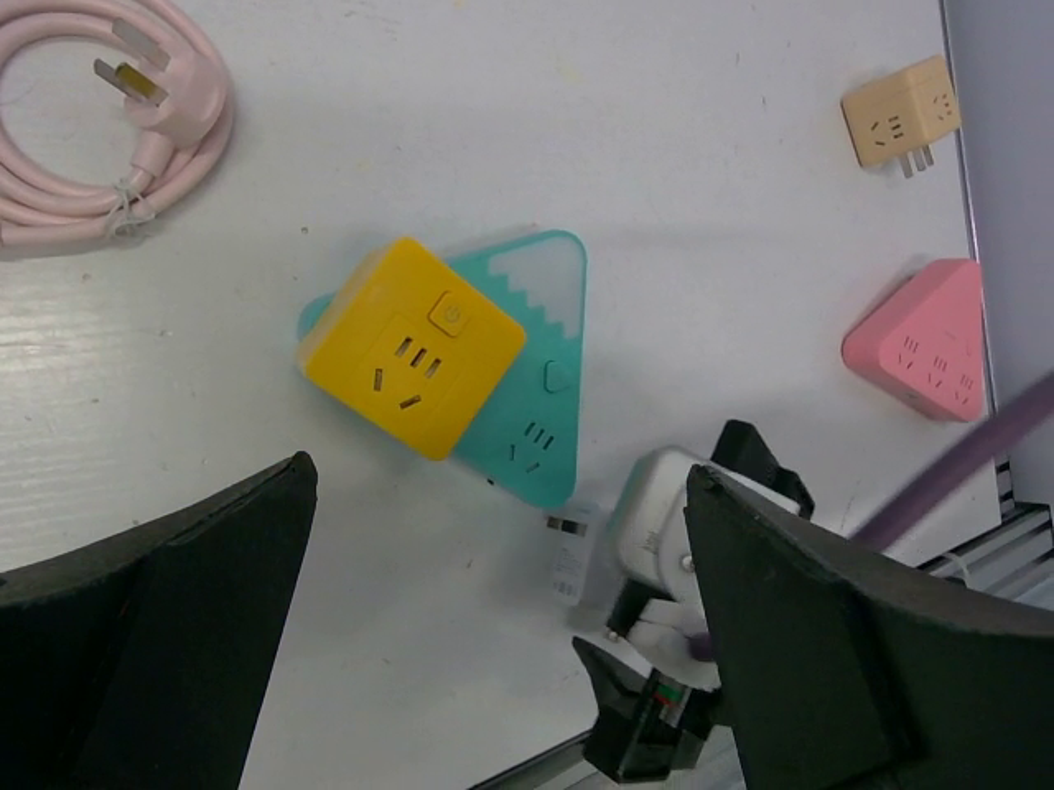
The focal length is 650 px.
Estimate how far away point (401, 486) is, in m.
0.309
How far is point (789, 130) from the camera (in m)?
0.468
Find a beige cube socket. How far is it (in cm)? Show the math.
Pixel: (900, 116)
Edge pixels: (887, 75), (924, 168)
Size in pixels = sqrt((924 - 887)**2 + (168 - 75)**2) = 100 px
Physical size ~ 7.6 cm
Distance from the camera = focal length * physical size / size in pixels = 650 * 7.6 / 100 = 49.4 cm
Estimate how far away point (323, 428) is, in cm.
29.2
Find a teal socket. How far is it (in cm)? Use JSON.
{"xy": [536, 387], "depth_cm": 30.5}
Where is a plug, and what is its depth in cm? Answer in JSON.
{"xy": [568, 557], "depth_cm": 34.2}
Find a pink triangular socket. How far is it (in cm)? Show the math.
Pixel: (923, 338)
Edge pixels: (913, 275), (913, 408)
Size in pixels = 408 - 275 = 133 px
Physical size ~ 10.6 cm
Distance from the camera = focal length * physical size / size in pixels = 650 * 10.6 / 133 = 51.8 cm
